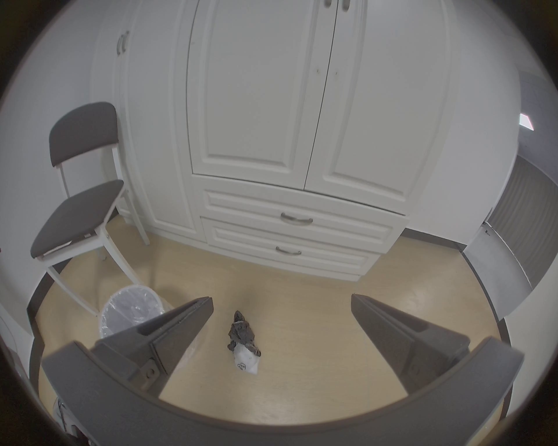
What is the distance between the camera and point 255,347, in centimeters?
about 42.4 cm
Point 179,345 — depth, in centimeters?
about 4.9 cm
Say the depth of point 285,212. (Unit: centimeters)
about 50.7 cm
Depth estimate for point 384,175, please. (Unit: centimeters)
about 38.8 cm
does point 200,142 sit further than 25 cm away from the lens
yes
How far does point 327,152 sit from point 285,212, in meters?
about 0.230 m
